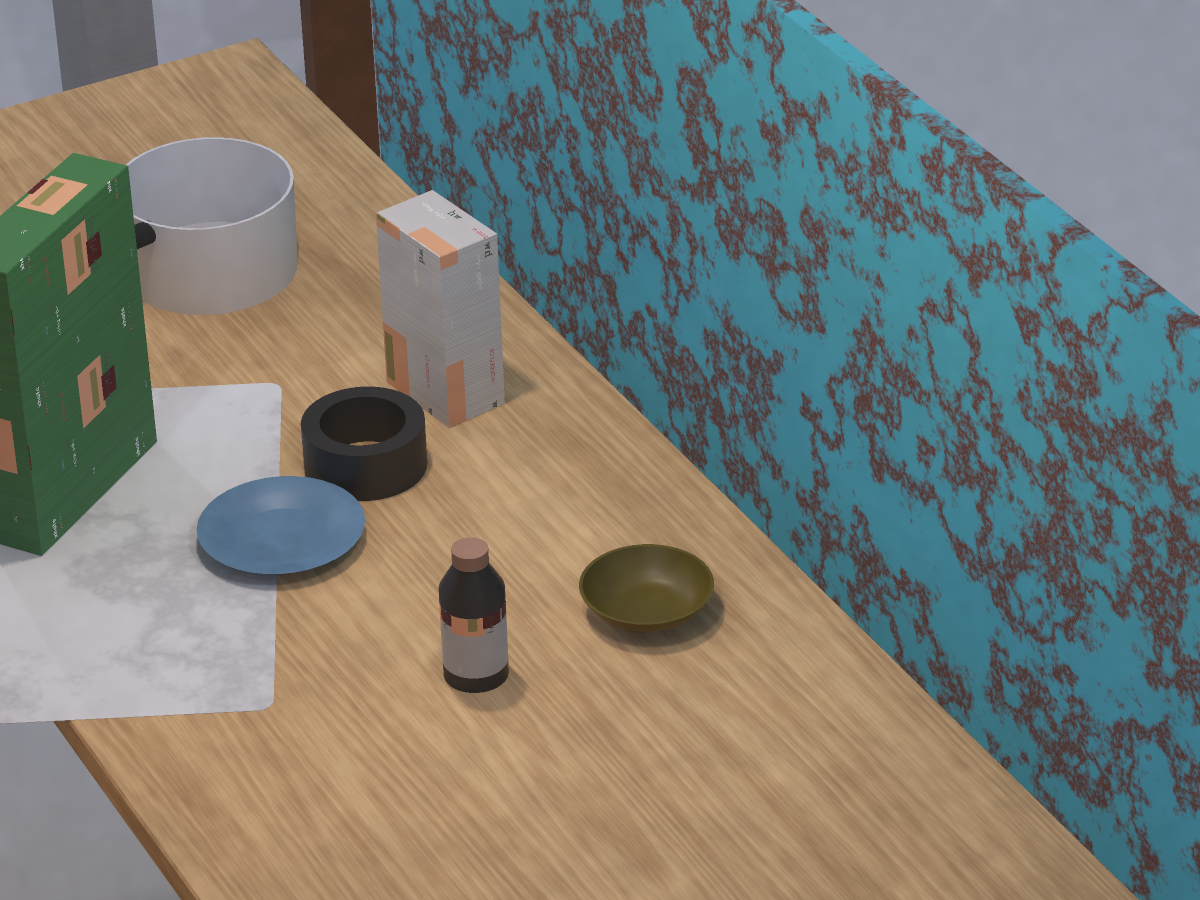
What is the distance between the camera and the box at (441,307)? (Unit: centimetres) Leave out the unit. 353
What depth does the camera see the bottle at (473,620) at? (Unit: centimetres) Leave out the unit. 324
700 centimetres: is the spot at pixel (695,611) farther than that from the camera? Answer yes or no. no
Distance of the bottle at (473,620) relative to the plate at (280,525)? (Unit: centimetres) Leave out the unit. 30
